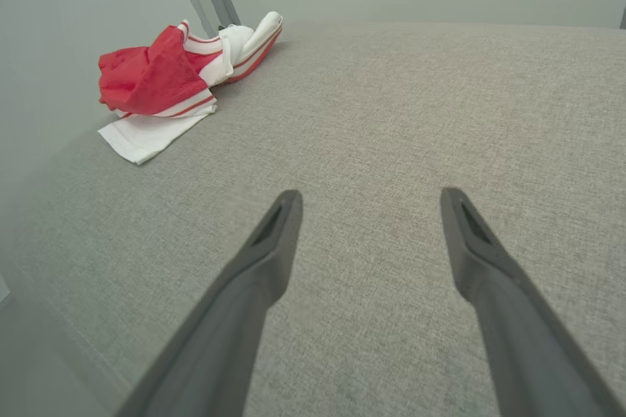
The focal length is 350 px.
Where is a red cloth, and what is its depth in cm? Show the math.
Pixel: (150, 79)
Edge pixels: (100, 96), (198, 54)
Size in pixels = √((198 - 100)² + (96 - 54)²) = 107 px
Actual size ≈ 10.8 cm
Depth = focal length × actual size / size in pixels = 350 × 10.8 / 107 = 35.3 cm
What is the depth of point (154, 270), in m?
0.240
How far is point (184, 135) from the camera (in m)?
0.344
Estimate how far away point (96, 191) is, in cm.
31.9
